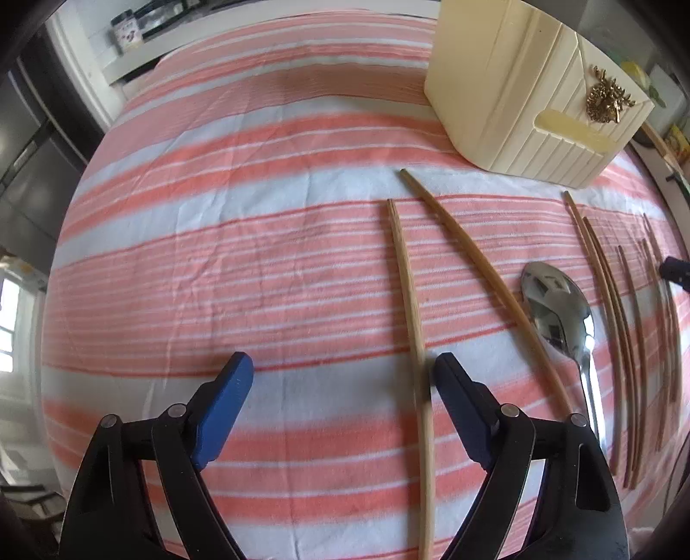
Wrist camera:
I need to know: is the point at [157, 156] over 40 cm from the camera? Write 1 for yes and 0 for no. 0
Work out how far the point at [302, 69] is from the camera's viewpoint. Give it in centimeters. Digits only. 19.8
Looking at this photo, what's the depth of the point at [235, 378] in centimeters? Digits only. 9.1
